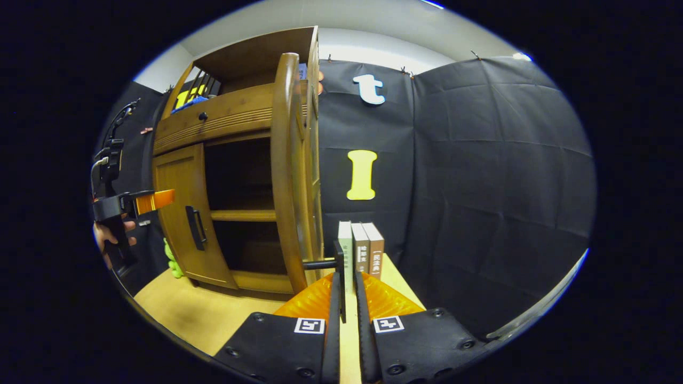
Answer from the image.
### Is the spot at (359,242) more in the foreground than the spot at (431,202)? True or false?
True.

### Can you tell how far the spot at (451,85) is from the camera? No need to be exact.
0.66 m.

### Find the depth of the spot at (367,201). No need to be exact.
1.04 m.

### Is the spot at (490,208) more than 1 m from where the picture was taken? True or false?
False.

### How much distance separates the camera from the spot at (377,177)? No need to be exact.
1.02 m.

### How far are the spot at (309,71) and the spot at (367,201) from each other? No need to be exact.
0.85 m.

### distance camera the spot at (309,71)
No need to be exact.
0.34 m.

